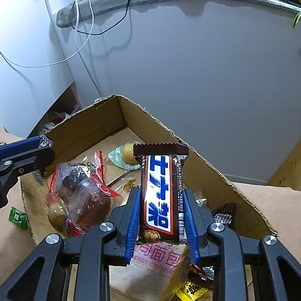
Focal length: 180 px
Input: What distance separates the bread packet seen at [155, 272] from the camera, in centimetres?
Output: 12.2cm
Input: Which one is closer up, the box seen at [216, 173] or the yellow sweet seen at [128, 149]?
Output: The box
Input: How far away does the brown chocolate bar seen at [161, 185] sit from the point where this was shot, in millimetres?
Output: 113mm
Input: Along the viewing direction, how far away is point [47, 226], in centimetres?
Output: 16.1cm
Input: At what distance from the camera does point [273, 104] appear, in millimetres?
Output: 474mm
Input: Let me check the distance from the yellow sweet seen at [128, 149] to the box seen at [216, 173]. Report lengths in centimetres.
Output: 11.6cm
